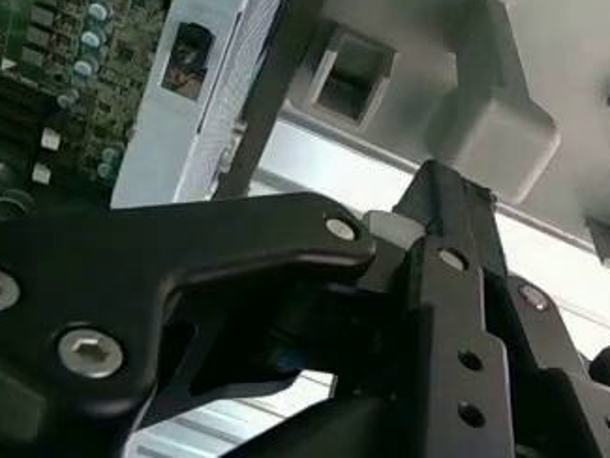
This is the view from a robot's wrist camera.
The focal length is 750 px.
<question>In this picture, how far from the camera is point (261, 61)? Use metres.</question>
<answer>around 0.332 m</answer>
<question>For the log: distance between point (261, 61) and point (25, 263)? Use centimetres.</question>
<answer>around 26.2 cm</answer>
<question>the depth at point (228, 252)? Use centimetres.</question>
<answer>around 9.7 cm</answer>
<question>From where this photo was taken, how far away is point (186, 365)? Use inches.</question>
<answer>around 3.9 in</answer>
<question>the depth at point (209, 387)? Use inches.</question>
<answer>around 4.1 in</answer>
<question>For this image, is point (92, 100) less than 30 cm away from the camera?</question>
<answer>no</answer>
